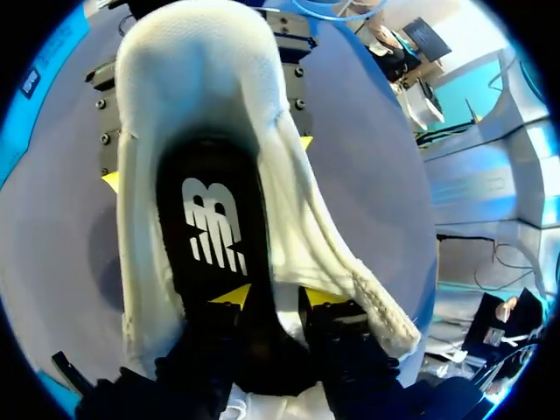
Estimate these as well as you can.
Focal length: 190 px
The black insole at column 215, row 227 has a depth from the camera of one hundred millimetres.
The spot at column 360, row 316 has a depth from the camera of sixty-eight millimetres.
The spot at column 291, row 84 has a depth from the camera of eighty-two millimetres.
The spot at column 346, row 265 has a depth from the camera of seventy-nine millimetres.
The spot at column 335, row 85 has a depth from the camera of one hundred ninety-three millimetres.
The spot at column 266, row 139 has a depth from the camera of seventy-five millimetres.
Measured point to point, the black insole at column 215, row 227 and the spot at column 291, row 84 are ninety millimetres apart.
In camera coordinates, the spot at column 317, row 110 has a depth of one hundred seventy-seven millimetres.
